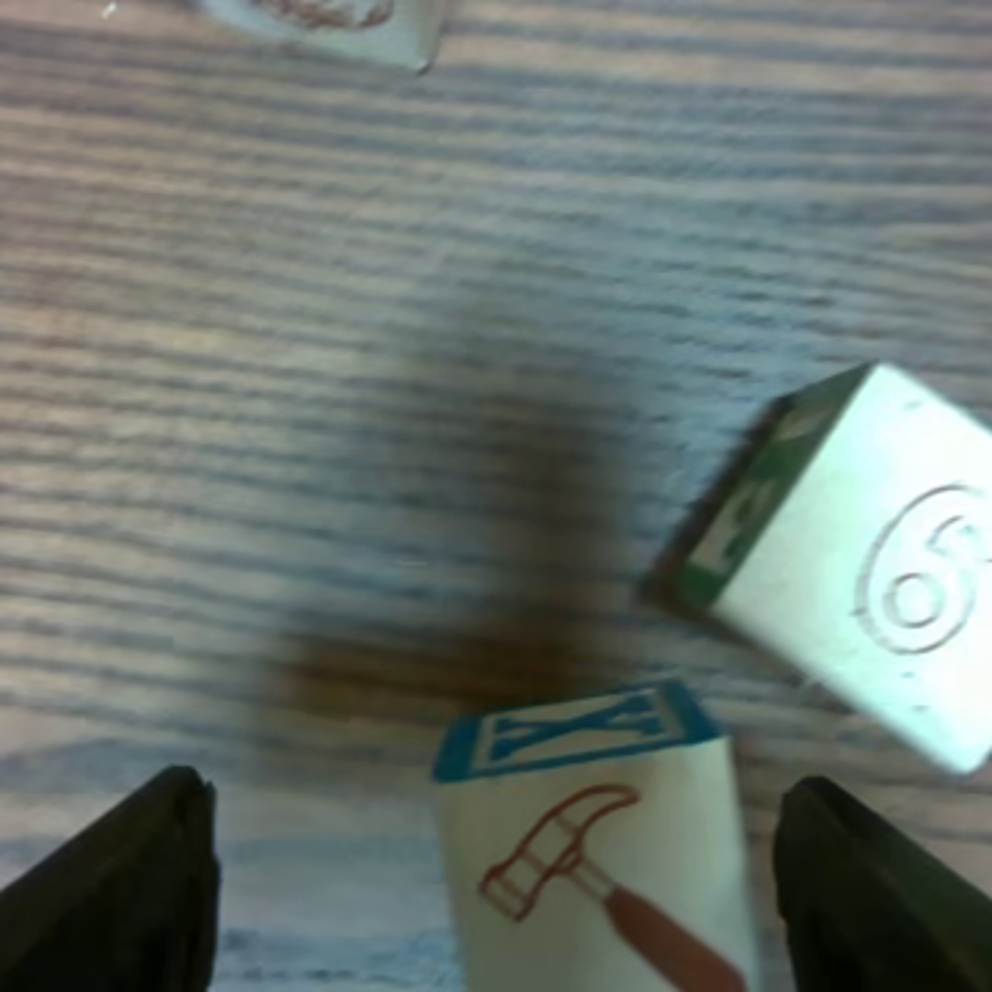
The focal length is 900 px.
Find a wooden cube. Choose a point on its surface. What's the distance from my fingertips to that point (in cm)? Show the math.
Where the fingertips would meet: at (516, 820), depth ≈ 9.5 cm
Wooden cube: at (902, 560), depth ≈ 8.5 cm
Ahead = object depth - fingertip depth = 8.5 - 9.5 = -1.0 cm
Right of the fingertips ≈ 3.7 cm
Down from the fingertips ≈ -2.8 cm
Distance = √(ahead² + right² + down²) = √((-1.0)² + 3.7² + (-2.8)²) = 4.7 cm
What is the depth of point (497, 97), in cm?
11.6
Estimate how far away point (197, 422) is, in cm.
11.7
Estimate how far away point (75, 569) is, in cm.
11.8
